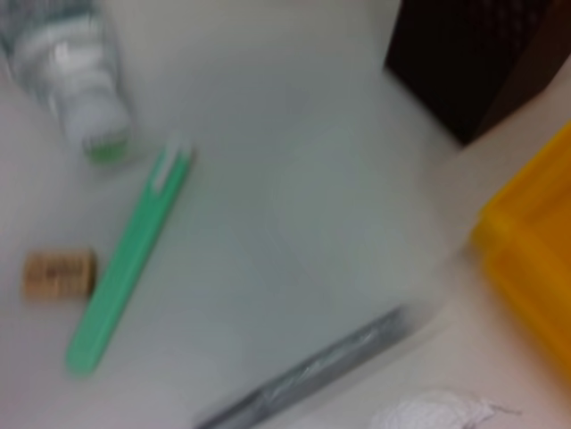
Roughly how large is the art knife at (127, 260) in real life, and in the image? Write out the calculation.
Real span ~ 13.4 cm
Opposite edges: (75, 372), (183, 142)
Span in the image = sqrt((183 - 75)**2 + (372 - 142)**2) = 254 px
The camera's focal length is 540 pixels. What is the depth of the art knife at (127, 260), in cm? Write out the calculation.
Distance = focal length * real span / span in the image = 540 * 13.4 / 254 = 28.5 cm
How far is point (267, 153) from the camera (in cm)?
31.3
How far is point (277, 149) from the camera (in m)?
0.31
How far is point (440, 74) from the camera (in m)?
0.30
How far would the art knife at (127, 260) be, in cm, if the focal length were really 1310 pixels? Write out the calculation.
Distance = focal length * real span / span in the image = 1310 * 13.4 / 254 = 69.1 cm
